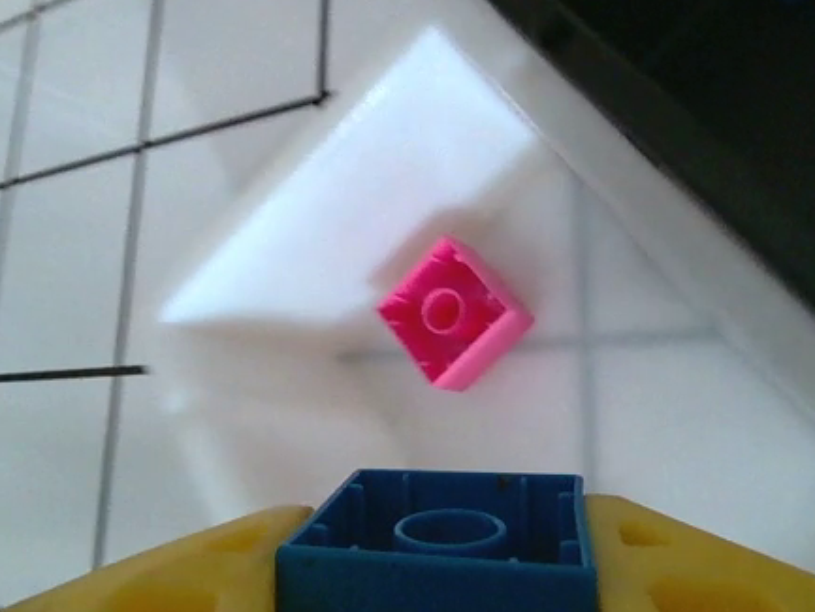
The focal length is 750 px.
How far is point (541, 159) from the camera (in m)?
0.230
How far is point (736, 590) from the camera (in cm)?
6.9
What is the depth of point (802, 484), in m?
0.178
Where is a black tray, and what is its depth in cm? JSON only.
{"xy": [814, 128], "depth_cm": 19.1}
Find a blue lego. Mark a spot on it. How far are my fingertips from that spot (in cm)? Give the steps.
Where the fingertips would meet: at (433, 544), depth: about 9.3 cm
Blue lego: at (437, 590), depth: about 7.1 cm
Ahead = object depth - fingertip depth = 7.1 - 9.3 = -2.2 cm
Right of the fingertips: about 0.0 cm
Down from the fingertips: about -0.4 cm
Straight-line distance = sqrt(ahead^2 + right^2 + down^2) = sqrt((-2.2)^2 + 0.0^2 + (-0.4)^2) = 2.2 cm
